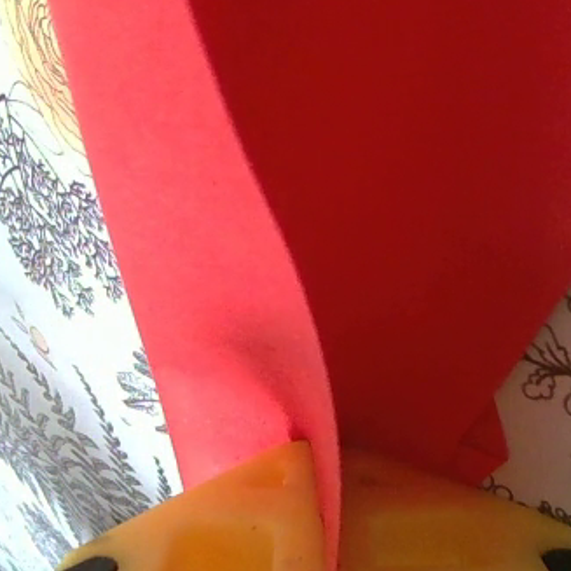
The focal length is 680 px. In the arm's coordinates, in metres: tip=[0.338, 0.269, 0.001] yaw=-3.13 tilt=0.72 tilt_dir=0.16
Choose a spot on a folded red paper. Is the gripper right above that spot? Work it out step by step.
Folded red paper: at (456, 58)
Going straight down, the gripper lands at: (333, 470)
Offset right in the image ≈ 0.016 m
Offset up in the image ≈ 0.063 m
Image right, in the arm's axes = (cos(yaw), sin(yaw)) = (cos(-3.13), sin(-3.13)) = (-1.000, -0.012)
Image up, in the arm's axes = (-sin(yaw), cos(yaw)) = (0.012, -1.000)
Move = offset right · image right + offset up · image up = 0.016 · (-1.000, -0.012) + 0.063 · (0.012, -1.000) = (-0.015, -0.063) m
New position = tip + move = (0.338, 0.269) + (-0.015, -0.063) = (0.323, 0.206) m
Distance to move = √((-0.015)² + (-0.063)²) = 0.065 m
Lined up (within 0.02 m)? 0.065 ≥ 0.02, so no
